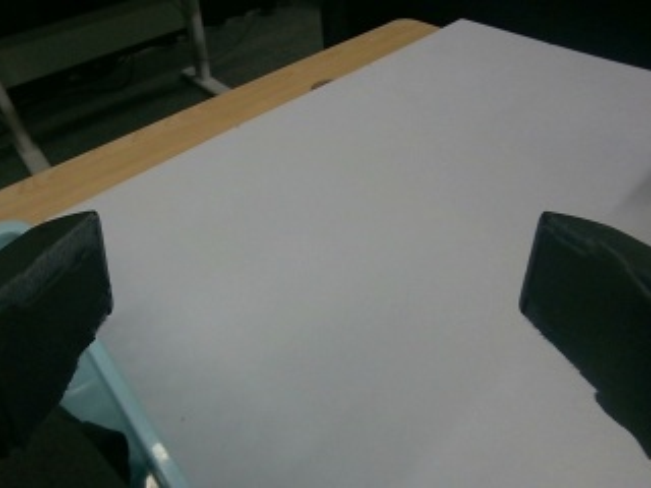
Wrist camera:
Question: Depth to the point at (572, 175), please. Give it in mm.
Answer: 408 millimetres

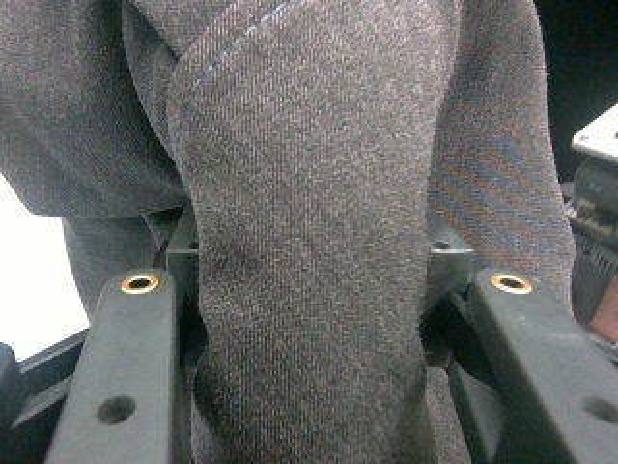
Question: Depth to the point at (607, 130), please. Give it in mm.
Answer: 266 millimetres

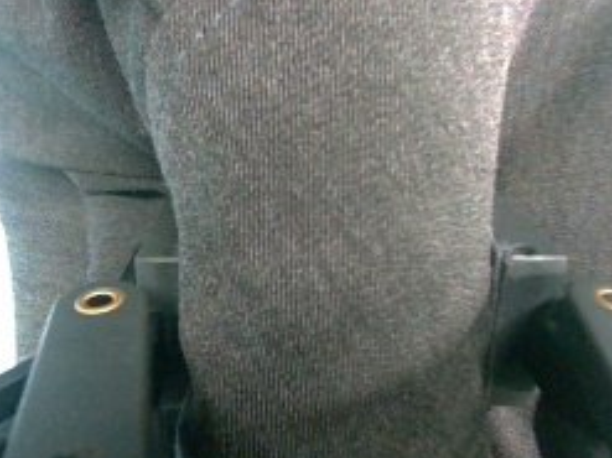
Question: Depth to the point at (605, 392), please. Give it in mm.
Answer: 63 millimetres

